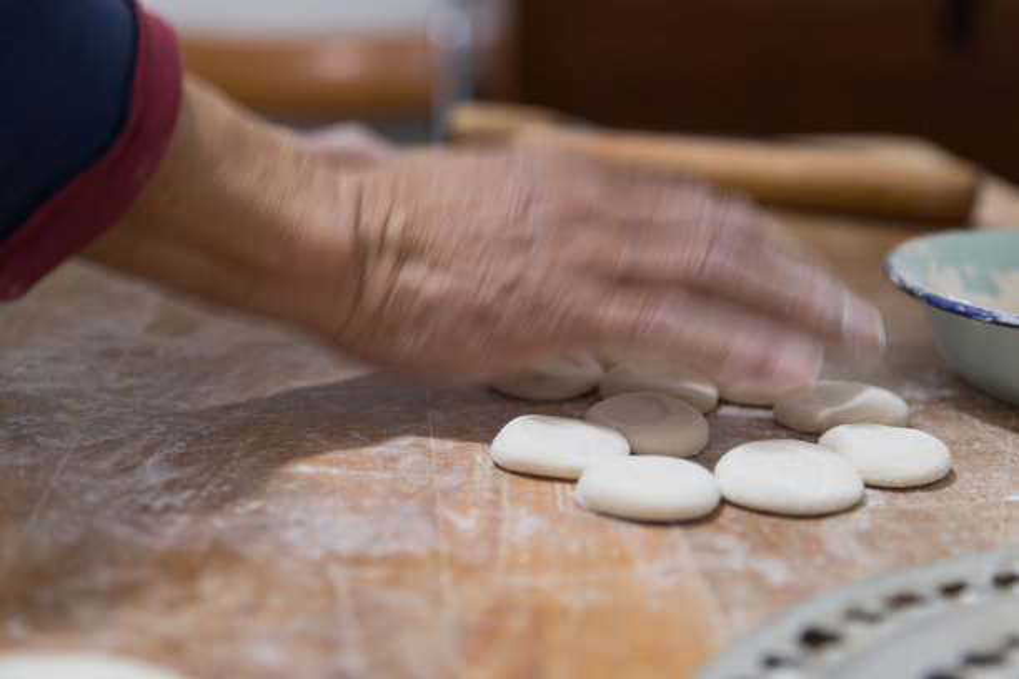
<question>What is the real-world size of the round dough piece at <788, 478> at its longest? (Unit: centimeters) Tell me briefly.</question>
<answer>It comes to about 5 cm.</answer>
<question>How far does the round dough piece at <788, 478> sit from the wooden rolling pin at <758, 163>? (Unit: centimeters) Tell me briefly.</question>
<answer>Approximately 41 cm.</answer>
